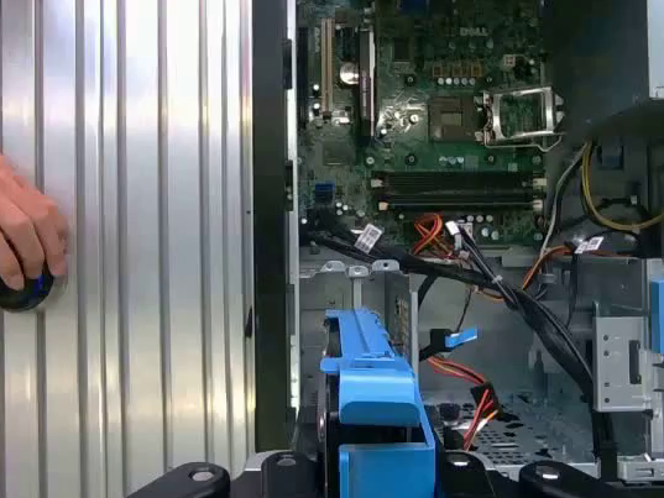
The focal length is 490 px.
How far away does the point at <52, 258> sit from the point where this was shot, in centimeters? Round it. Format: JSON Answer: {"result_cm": 43}
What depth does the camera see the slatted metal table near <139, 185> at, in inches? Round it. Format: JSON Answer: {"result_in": 18}
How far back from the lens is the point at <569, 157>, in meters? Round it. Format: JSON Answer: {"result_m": 0.46}
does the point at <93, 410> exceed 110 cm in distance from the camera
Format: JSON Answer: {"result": false}
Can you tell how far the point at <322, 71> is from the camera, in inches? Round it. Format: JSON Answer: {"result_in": 17}
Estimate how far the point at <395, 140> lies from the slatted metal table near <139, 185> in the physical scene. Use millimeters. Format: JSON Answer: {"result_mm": 246}
